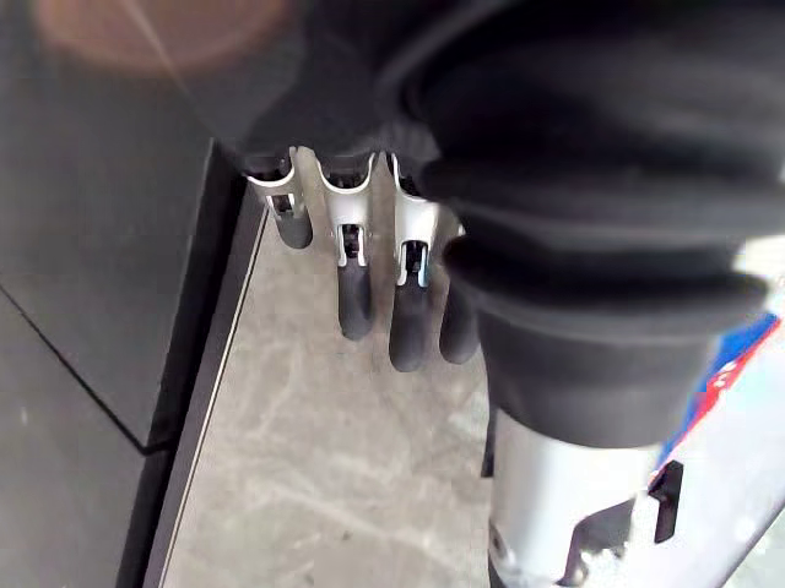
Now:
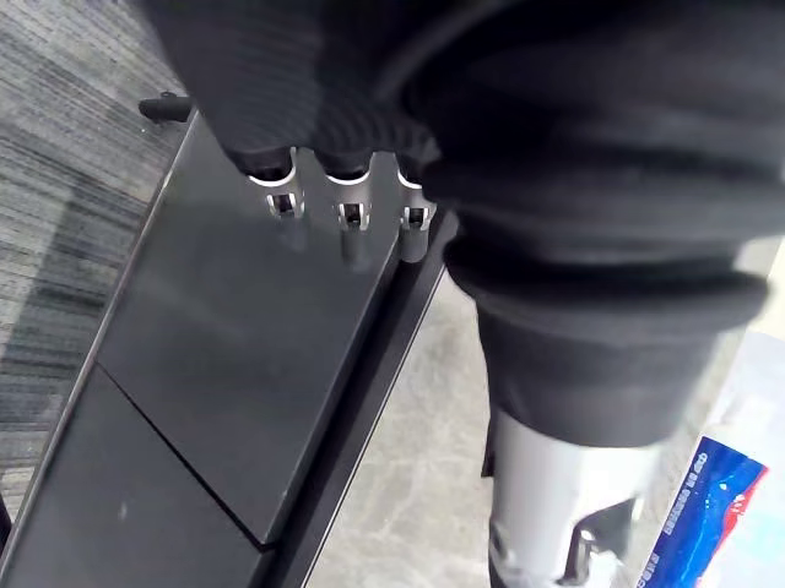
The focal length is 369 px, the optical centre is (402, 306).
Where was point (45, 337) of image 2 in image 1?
out of view
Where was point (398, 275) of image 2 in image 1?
hidden
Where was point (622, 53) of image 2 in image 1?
on the gripper
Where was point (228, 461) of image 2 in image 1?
[97, 355]
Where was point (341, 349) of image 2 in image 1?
[191, 197]
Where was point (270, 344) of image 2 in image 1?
[113, 202]
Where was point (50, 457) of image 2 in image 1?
out of view
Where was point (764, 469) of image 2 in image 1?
out of view
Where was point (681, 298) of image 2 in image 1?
on the gripper
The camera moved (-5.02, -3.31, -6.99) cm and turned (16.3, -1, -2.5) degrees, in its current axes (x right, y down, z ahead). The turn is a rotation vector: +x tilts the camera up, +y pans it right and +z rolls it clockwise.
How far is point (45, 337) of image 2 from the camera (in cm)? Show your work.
Match in image 1: out of view, so can't triangulate
Depth by eye: about 59.0 cm
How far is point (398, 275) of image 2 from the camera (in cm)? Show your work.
Match in image 1: hidden, so can't triangulate
Depth by eye: about 23.8 cm
